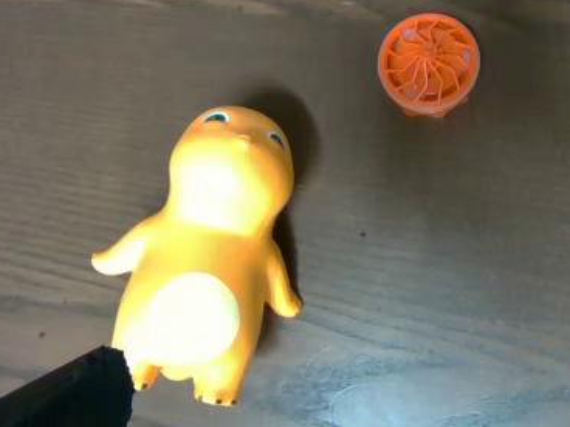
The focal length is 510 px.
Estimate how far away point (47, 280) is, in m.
0.301
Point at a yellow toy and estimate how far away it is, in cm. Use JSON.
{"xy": [199, 252], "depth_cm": 22.6}
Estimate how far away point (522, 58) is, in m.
0.271
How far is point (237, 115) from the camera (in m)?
0.233
